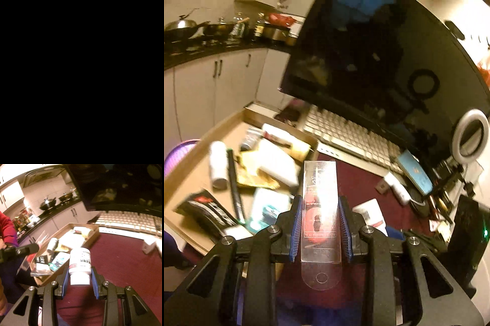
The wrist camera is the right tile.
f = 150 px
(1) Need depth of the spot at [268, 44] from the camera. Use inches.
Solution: 45.6 inches
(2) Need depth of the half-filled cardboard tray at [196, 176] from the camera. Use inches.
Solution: 7.5 inches
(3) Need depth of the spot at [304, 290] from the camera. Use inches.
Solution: 6.4 inches
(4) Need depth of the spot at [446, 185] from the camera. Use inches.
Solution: 18.9 inches
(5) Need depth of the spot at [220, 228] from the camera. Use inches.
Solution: 5.1 inches
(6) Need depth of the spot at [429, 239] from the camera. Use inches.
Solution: 7.0 inches
